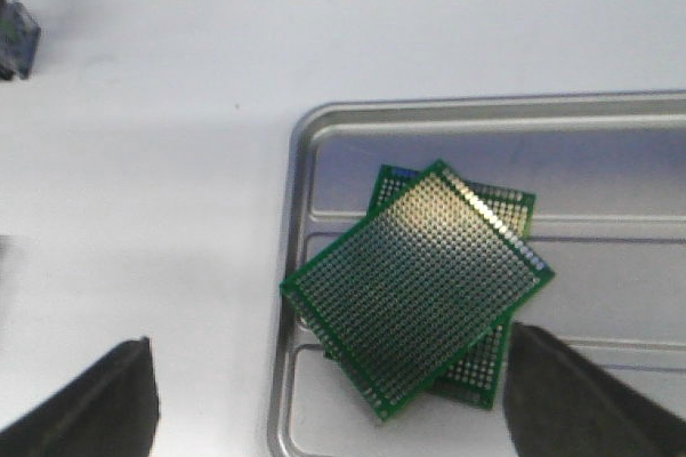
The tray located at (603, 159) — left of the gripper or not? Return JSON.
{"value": false}
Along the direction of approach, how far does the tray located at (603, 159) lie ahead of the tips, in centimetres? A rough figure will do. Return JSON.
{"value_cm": 12}
